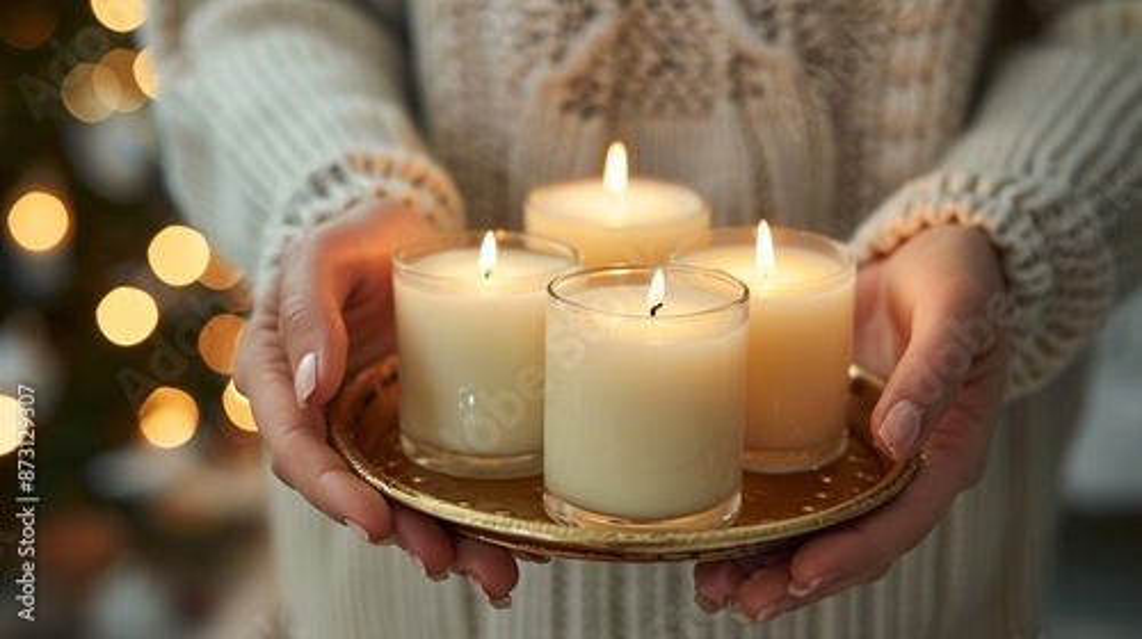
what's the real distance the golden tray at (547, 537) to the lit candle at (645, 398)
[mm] Best guess: 68 mm.
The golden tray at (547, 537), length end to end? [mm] It's about 204 mm long.
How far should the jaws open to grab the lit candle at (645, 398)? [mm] About 70 mm, judging by the image.
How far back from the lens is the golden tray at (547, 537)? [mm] Approximately 732 mm.
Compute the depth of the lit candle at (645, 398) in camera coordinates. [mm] The lit candle at (645, 398) sits about 768 mm away.
